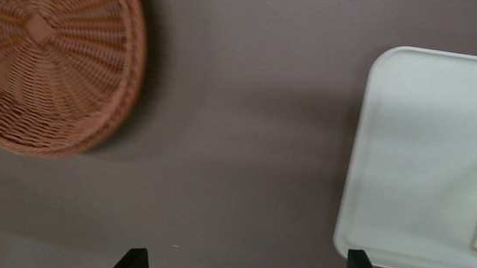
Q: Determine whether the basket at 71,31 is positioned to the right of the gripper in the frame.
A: no
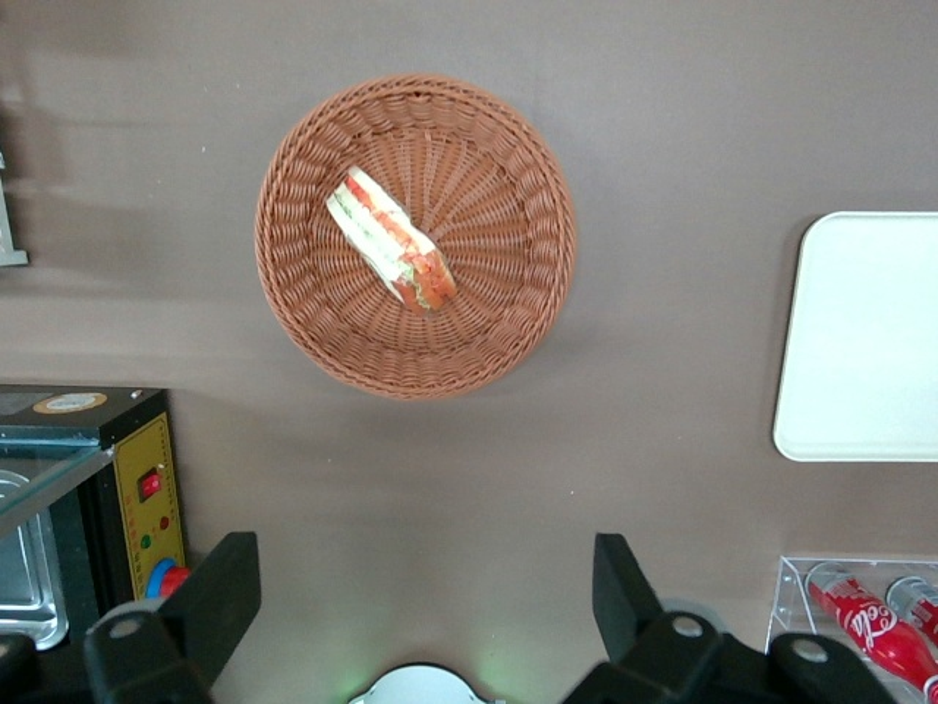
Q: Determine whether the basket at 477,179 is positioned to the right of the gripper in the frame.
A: yes
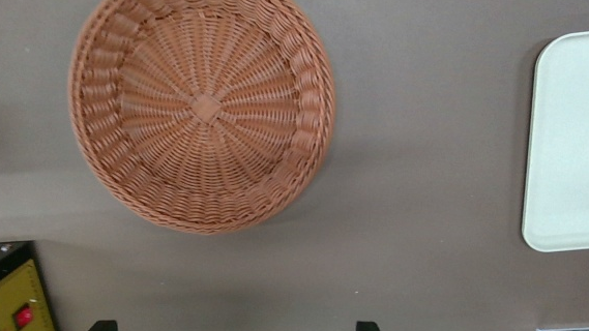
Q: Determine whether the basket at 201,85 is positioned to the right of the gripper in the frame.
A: no
